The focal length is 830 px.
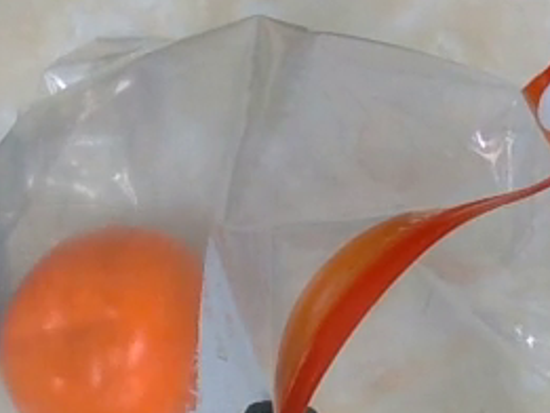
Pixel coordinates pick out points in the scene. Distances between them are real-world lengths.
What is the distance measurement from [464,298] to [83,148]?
6.71 inches

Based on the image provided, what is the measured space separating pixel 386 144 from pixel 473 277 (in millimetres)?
66

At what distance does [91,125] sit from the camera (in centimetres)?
35.1

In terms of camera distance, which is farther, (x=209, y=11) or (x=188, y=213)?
(x=209, y=11)

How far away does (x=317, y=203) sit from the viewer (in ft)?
1.137

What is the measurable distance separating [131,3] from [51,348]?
16.0 cm

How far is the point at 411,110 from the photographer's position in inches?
14.00

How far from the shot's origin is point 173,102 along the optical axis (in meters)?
0.352

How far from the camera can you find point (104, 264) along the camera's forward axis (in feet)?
0.962

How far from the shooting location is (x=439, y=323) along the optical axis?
0.340 m

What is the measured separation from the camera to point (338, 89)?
356mm

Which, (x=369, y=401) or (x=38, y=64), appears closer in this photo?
(x=369, y=401)

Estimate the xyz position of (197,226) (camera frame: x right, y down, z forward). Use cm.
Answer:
(-3.2, 0.9, 34.1)

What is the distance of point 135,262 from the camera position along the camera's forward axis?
0.295 m

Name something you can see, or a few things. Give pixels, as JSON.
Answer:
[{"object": "clear zip-top bag", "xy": [310, 133]}, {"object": "orange-red zipper", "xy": [334, 291]}]

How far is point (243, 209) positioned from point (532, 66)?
0.137 meters

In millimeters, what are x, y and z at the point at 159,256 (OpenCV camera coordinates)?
(-42, 18, 300)
